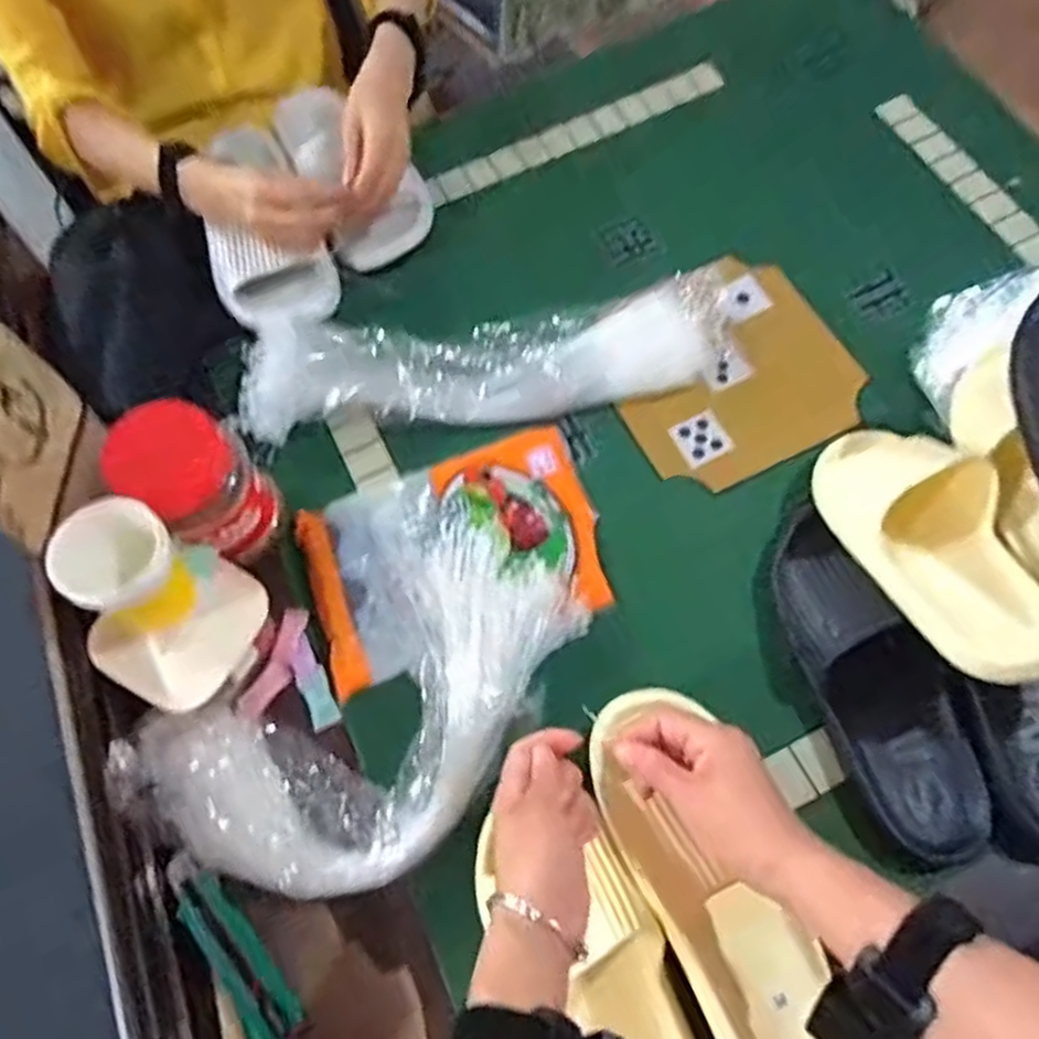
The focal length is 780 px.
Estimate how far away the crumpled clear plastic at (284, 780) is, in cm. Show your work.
Edge pixels: (204, 866), (531, 558)
Physical span ~ 33.8 cm
Span in pixels = sqrt((531 - 204)**2 + (866 - 558)**2) = 449 px
Distance = focal length * physical span / span in pixels = 780 * 33.8 / 449 = 58.7 cm
